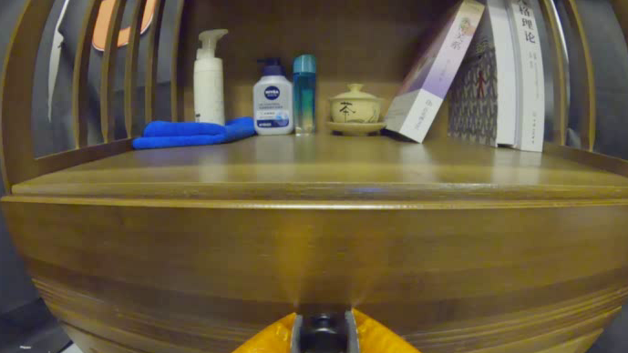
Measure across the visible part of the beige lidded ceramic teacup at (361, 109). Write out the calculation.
Real span ≈ 7.3 cm
Opposite edges: (329, 109), (383, 109)
Span in the image = 383 − 329 = 54 px
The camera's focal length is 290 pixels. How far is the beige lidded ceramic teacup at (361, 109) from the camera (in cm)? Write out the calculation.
Depth = focal length × real span ÷ span in the image = 290 × 7.3 ÷ 54 = 39.2 cm
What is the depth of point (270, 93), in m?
0.400
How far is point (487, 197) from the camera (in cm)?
12.1
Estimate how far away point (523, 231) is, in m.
0.120
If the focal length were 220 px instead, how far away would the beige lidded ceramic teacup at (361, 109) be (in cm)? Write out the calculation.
Depth = focal length × real span ÷ span in the image = 220 × 7.3 ÷ 54 = 29.7 cm
